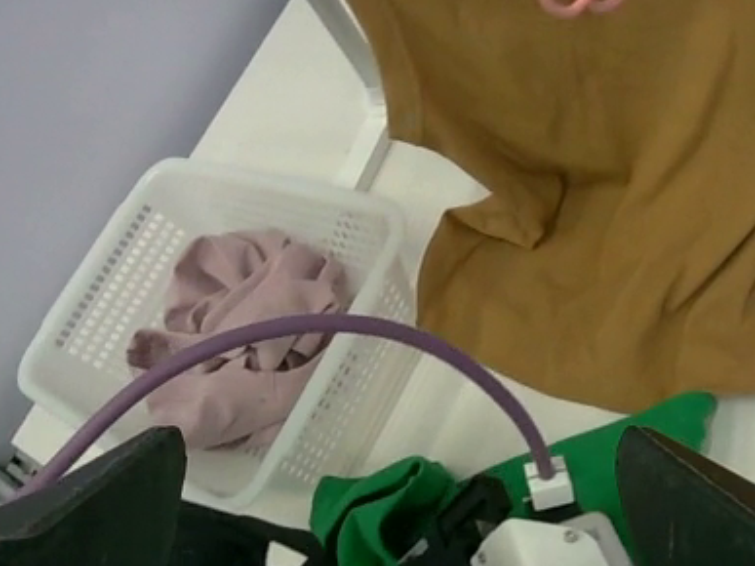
Which side of centre would the tan ribbed garment located at column 644, row 258 appear on in a copy of this photo wrongly mirrored left-to-right once, right or left?
Answer:
left
If the tan ribbed garment located at column 644, row 258 were slid sideways to the nearer side edge of the photo, which edge would it reach, left or right?
Answer:
right
